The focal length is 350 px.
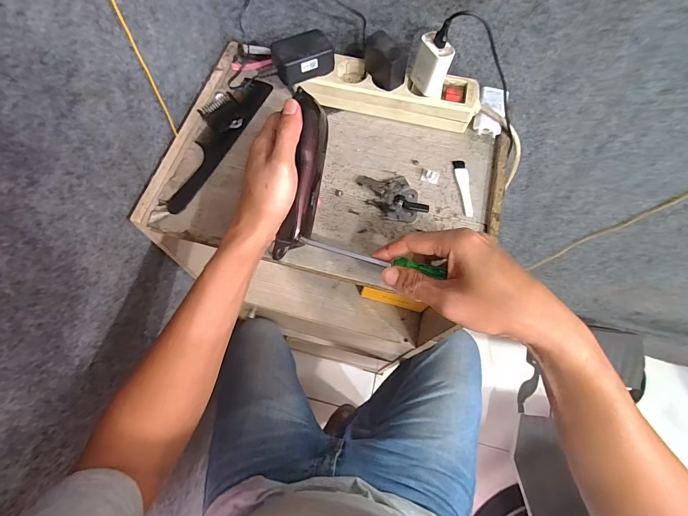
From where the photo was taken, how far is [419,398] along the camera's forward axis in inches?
25.74

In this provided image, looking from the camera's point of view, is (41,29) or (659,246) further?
(659,246)

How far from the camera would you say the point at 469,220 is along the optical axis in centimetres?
40.5

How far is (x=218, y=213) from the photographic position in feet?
1.328

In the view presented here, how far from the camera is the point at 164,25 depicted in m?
0.373

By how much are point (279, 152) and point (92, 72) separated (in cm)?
17.2

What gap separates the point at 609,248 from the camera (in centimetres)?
70.2

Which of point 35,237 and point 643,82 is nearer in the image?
point 35,237

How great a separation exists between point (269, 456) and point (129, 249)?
384 millimetres

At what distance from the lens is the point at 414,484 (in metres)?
0.550

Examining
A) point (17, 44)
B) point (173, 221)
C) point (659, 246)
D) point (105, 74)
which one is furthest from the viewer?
point (659, 246)

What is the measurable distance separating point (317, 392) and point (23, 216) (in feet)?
3.443

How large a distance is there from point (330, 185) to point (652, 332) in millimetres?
1155

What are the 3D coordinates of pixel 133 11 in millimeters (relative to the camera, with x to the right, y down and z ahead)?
(-197, -231, 326)

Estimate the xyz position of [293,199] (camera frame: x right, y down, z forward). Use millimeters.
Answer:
(-49, -57, 340)

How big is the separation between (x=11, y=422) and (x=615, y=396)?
1.628 feet

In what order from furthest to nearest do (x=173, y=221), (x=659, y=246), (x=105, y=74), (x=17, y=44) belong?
(x=659, y=246)
(x=173, y=221)
(x=105, y=74)
(x=17, y=44)

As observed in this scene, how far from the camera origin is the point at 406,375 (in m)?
0.718

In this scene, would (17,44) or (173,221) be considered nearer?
(17,44)

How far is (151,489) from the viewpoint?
341mm

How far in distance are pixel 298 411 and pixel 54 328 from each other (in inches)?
16.87

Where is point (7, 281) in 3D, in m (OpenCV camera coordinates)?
(-0.266, 0.018, 0.276)

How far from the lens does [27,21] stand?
0.801ft
